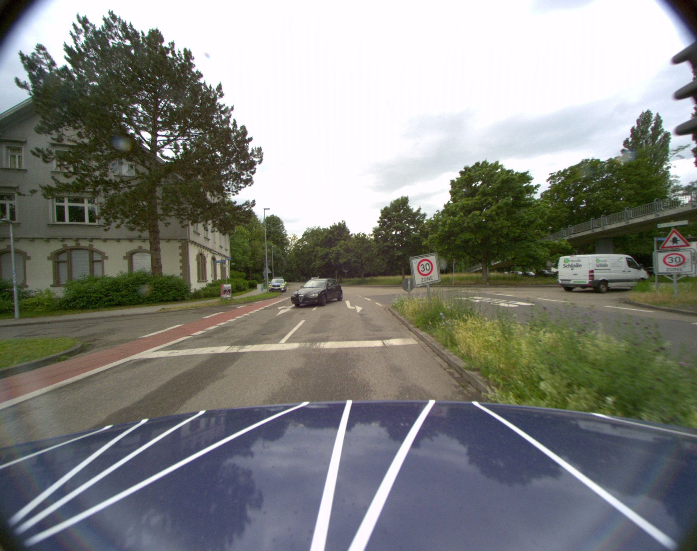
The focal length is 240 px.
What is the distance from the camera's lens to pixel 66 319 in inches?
456

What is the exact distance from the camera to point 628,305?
34.4ft

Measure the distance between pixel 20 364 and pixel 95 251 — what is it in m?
17.4

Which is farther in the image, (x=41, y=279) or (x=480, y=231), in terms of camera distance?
(x=480, y=231)

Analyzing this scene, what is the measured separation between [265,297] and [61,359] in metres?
14.3

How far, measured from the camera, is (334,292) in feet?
46.1

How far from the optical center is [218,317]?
11.0 m

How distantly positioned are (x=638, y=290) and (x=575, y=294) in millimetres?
4281

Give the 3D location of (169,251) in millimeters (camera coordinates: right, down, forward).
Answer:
(-13824, -2027, 18766)

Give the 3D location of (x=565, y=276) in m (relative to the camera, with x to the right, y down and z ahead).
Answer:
(13.45, -0.09, 15.29)

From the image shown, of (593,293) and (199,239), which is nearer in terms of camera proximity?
(593,293)

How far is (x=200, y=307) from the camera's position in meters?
14.5

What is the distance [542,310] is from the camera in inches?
391

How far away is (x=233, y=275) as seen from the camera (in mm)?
37193

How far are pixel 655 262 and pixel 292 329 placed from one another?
1433cm

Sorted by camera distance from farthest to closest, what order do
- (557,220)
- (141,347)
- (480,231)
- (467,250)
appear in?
(557,220), (467,250), (480,231), (141,347)

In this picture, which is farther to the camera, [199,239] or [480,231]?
[480,231]

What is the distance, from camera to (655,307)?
30.2 ft

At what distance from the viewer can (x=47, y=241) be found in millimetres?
16648

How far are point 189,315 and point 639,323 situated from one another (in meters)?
17.4

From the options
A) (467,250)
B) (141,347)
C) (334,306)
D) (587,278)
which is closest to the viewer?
(141,347)

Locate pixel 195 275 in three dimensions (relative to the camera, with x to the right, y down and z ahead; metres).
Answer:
(-13.27, -0.21, 21.11)

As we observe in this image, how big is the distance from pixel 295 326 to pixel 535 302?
11942 millimetres
